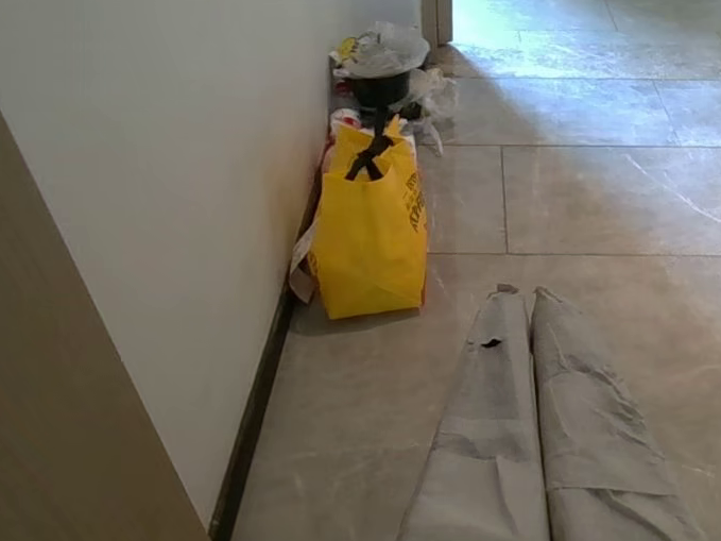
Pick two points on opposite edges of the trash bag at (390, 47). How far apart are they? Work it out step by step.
Actual span ≈ 20.5 cm
Endpoints: (333, 58), (427, 41)
Apparent span = √((427 - 333)² + (58 - 41)²) = 96 px
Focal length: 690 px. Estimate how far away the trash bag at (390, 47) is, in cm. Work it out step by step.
Depth = focal length · actual span / apparent span = 690 · 20.5 / 96 = 147.3 cm
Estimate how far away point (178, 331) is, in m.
0.74
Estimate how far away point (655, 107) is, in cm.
170.5
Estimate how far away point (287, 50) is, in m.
1.15
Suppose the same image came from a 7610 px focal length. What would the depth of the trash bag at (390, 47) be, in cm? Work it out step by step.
Depth = focal length · actual span / apparent span = 7610 · 20.5 / 96 = 1625.1 cm
